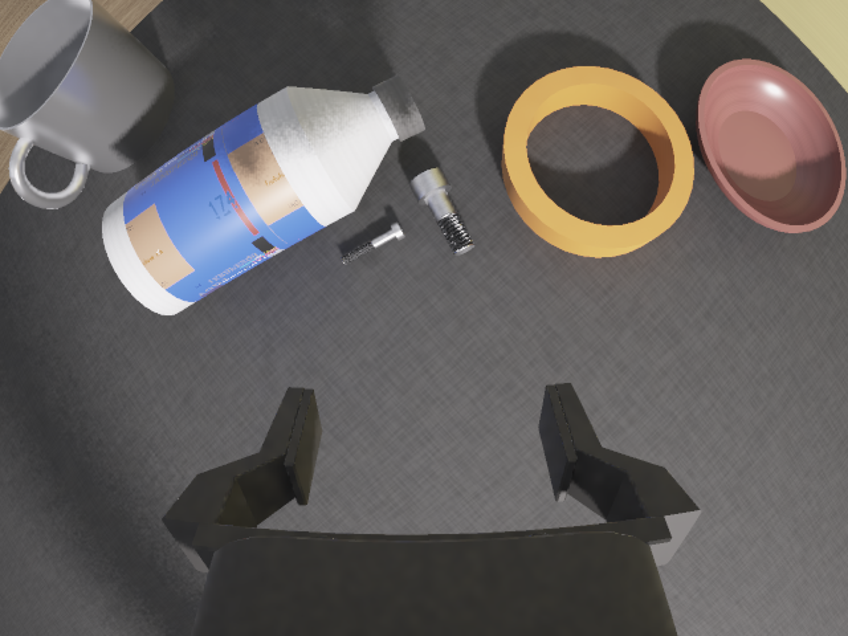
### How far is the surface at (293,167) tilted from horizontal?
31°

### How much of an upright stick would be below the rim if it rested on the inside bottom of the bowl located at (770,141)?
2.3 centimeters

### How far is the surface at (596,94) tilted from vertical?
0°

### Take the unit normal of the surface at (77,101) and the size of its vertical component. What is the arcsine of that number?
1°

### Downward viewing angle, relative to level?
83°

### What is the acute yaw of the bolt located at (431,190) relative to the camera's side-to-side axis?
63°

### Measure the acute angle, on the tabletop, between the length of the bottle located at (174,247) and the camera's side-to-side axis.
26°

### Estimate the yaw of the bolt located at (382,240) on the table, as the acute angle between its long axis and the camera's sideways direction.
28°

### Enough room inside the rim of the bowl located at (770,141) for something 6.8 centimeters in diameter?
Yes

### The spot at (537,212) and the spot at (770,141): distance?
16.2 centimeters

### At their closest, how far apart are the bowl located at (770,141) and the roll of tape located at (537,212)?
0.6 centimeters

